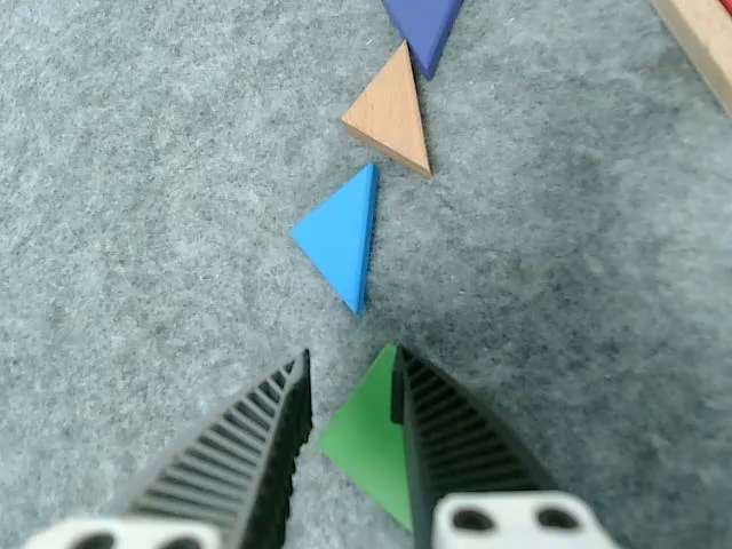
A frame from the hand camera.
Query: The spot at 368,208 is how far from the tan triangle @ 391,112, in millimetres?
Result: 31 mm
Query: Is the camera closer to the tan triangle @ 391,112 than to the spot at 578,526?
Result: Nope
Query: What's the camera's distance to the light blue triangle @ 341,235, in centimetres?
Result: 16.1 cm
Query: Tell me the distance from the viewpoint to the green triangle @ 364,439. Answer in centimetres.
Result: 13.9 cm
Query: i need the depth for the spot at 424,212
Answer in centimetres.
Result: 16.0 cm
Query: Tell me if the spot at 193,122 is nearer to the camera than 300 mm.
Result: Yep
